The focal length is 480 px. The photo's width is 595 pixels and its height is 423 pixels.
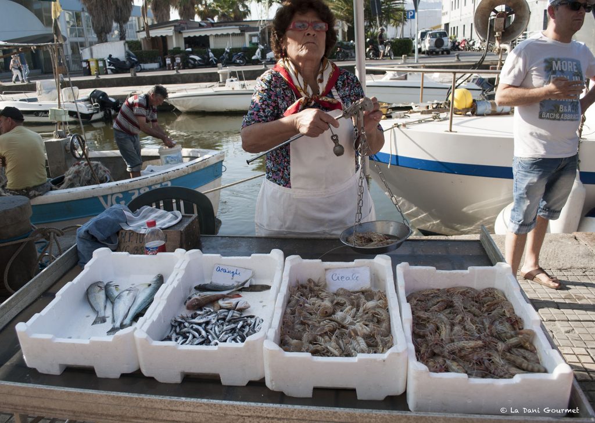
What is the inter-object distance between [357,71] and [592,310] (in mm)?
2554

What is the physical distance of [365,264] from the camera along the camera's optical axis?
7.73 ft

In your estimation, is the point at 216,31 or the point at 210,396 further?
the point at 216,31

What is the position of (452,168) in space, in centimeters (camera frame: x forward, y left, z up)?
(602, -193, 54)

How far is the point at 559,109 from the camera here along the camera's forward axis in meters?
3.37

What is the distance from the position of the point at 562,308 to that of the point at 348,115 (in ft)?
8.35

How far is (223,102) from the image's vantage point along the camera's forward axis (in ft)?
64.1

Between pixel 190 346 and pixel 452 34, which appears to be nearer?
pixel 190 346

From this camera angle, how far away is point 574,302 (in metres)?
3.78

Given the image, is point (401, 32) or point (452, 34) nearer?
point (401, 32)

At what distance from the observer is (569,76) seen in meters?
3.34

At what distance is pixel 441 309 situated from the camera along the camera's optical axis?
2.06m

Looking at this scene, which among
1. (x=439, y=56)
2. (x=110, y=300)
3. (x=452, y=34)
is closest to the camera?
(x=110, y=300)

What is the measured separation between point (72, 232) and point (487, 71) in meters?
5.86

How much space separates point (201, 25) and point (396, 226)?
43.9 m

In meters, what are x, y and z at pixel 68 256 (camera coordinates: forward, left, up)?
(2.78, 1.32, -0.26)

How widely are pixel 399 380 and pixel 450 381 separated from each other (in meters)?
0.18

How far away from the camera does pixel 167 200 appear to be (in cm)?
366

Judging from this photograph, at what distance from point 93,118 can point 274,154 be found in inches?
757

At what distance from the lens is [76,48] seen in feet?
138

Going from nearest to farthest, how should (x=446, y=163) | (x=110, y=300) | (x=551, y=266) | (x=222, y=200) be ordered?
(x=110, y=300) < (x=551, y=266) < (x=446, y=163) < (x=222, y=200)

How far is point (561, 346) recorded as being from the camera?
328 centimetres

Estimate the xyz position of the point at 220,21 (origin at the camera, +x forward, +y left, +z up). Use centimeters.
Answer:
(5509, 879, 2177)
